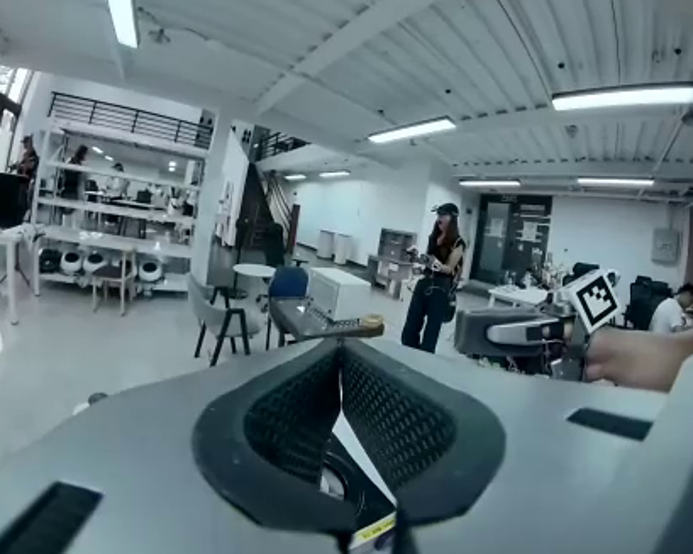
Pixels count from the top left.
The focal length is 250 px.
Question: Tell me the distance between the camera and the point at [124, 78].
Answer: about 2.03 metres

Question: Tell me the distance between the camera and the point at [541, 82].
Answer: about 1.73 metres

Question: Tell me the distance between the camera and the point at [236, 192].
Answer: about 5.60 metres

Question: Tell me the distance between the camera and the point at [488, 210].
Answer: about 5.15 metres

Question: Tell me the distance between the camera and the point at [248, 353].
Answer: about 1.83 metres

Question: Tell me the distance between the camera and the point at [348, 265].
Answer: about 5.57 metres

